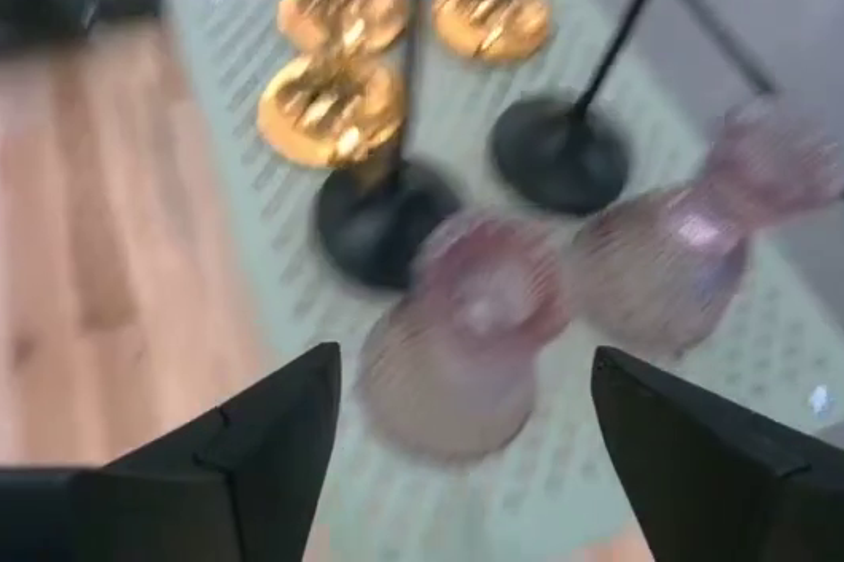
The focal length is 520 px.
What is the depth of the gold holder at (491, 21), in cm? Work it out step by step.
Physical size ≈ 6.3 cm
Edge pixels: (435, 25), (550, 25)
Apparent size = 550 − 435 = 115 px
Distance from the camera = focal length × physical size / apparent size = 520 × 6.3 / 115 = 28.5 cm
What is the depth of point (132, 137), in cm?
41.4
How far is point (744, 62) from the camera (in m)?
0.530
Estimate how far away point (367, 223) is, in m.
0.207
